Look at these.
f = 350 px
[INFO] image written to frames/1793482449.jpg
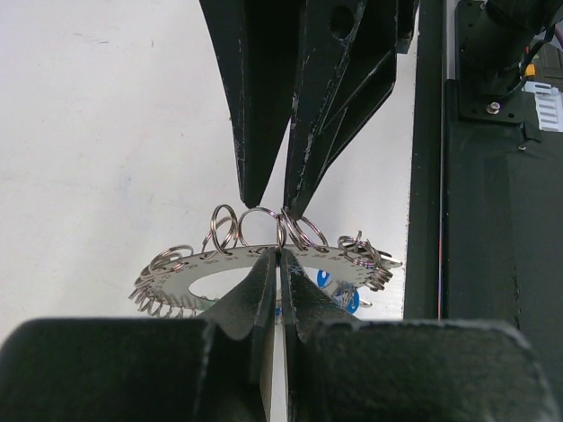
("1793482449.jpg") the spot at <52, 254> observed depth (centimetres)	34.7
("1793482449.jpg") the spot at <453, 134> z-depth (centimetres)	39.3
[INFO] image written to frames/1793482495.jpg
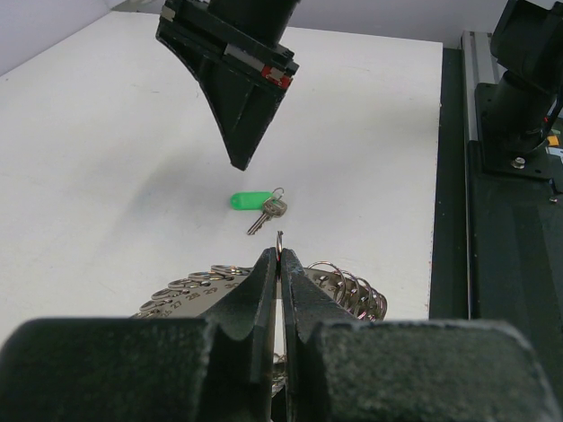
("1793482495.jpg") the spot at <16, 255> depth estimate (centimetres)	33.0
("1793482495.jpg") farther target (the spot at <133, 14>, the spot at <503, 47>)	spot at <133, 14>
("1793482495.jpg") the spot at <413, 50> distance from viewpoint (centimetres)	61.5
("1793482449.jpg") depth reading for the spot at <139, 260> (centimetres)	34.2
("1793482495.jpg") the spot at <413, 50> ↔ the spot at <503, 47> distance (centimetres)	26.0
